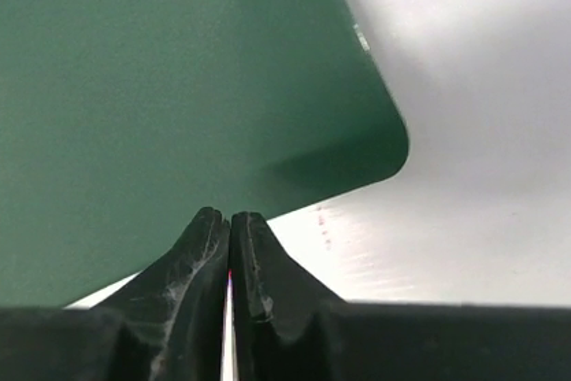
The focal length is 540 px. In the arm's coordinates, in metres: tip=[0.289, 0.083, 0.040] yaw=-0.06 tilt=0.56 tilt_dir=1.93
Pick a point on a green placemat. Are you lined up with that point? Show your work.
Green placemat: pixel (80, 36)
Where the gripper would land: (263, 183)
Offset right in the picture ≈ -0.063 m
Offset up in the picture ≈ 0.046 m
Picture right, in the arm's axes = (cos(yaw), sin(yaw)) = (cos(-0.06), sin(-0.06)) = (0.998, -0.060)
Picture up, in the arm's axes = (-sin(yaw), cos(yaw)) = (0.060, 0.998)
Move = offset right × picture right + offset up × picture up = -0.063 × (0.998, -0.060) + 0.046 × (0.060, 0.998) = (-0.060, 0.050) m
New position = tip + move = (0.289, 0.083) + (-0.060, 0.050) = (0.229, 0.133) m
Distance to move = √((-0.060)² + 0.050²) = 0.078 m
Lined up (within 0.02 m)? 0.078 ≥ 0.02, so no
